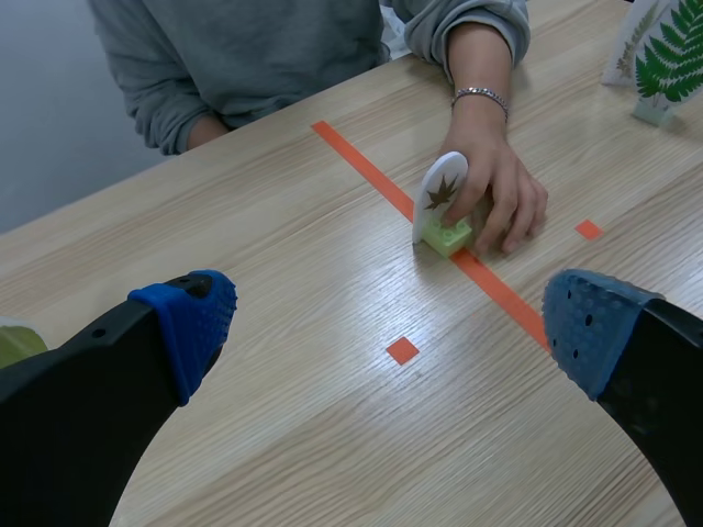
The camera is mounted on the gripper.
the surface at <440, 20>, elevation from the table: 6.9cm.
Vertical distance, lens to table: 32.9cm.
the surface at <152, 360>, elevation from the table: 25.4cm.
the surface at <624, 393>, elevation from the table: 23.7cm.
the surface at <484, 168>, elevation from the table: 6.0cm.
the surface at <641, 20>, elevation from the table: 8.0cm.
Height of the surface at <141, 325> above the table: 26.1cm.
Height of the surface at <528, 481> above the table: 0.0cm.
